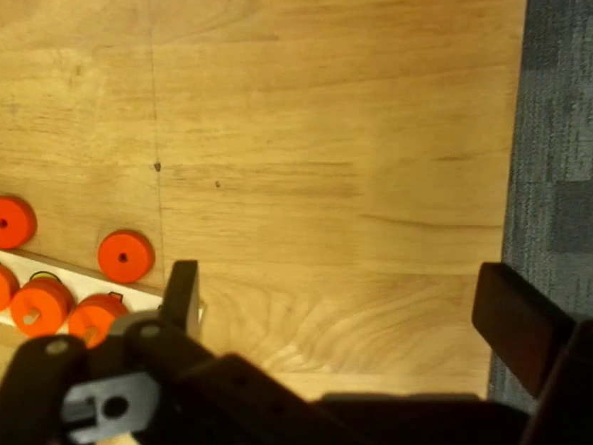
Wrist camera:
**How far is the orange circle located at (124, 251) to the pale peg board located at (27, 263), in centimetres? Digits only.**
7.2

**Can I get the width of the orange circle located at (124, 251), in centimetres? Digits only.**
3.7

